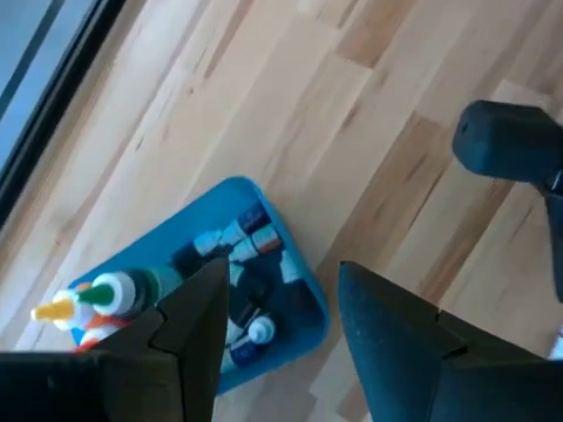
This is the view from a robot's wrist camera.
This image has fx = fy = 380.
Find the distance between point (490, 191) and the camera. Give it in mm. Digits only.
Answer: 286
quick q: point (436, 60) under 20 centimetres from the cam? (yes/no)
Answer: No
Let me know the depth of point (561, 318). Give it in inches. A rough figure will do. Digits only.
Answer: 10
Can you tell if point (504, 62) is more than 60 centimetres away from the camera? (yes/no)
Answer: No
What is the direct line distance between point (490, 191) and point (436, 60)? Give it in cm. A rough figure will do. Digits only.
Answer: 11
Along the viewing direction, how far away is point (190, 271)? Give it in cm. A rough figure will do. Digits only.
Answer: 32
